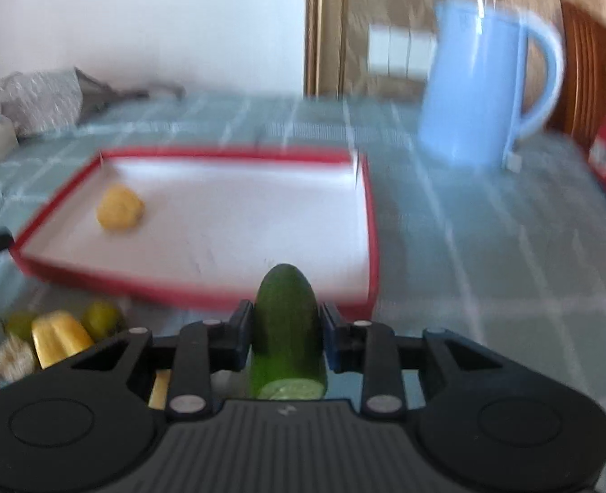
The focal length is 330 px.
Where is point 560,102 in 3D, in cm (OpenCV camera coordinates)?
(66.5, -35.0, 60.8)

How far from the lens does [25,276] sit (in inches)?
9.27

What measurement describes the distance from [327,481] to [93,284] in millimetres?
240

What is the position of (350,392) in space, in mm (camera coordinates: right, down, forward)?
(27, 84, 179)

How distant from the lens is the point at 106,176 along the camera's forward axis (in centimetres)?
35.6

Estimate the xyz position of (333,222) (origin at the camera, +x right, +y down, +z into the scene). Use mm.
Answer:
(28, -22, 305)

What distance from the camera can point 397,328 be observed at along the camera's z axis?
0.739ft

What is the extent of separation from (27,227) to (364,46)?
661mm

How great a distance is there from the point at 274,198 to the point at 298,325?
0.221m

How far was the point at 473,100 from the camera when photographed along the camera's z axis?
37.4 cm

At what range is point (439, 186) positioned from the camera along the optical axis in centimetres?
37.3

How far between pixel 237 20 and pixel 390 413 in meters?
0.817

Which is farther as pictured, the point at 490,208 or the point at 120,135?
the point at 120,135

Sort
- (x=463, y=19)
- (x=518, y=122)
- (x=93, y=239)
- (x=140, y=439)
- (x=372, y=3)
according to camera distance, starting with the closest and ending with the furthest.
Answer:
(x=140, y=439) → (x=93, y=239) → (x=463, y=19) → (x=518, y=122) → (x=372, y=3)

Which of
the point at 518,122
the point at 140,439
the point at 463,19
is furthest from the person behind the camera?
the point at 518,122

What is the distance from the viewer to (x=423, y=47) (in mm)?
584

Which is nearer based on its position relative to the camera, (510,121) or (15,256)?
(15,256)

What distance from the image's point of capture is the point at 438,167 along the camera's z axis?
0.408 metres

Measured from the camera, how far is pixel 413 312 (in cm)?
23.5

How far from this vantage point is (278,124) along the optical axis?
490 millimetres

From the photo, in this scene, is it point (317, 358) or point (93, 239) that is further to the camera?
point (93, 239)

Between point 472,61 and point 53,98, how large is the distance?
2.320ft

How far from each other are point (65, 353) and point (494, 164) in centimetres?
52.4
